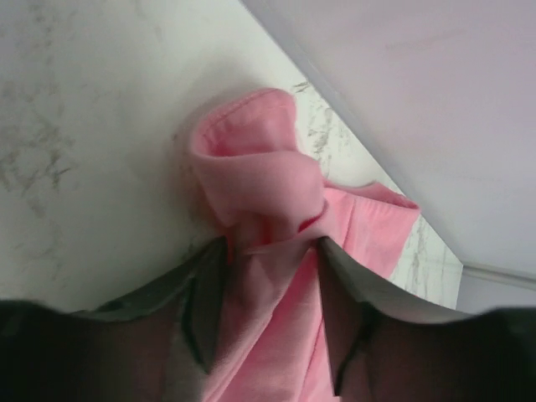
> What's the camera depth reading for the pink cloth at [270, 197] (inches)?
5.1
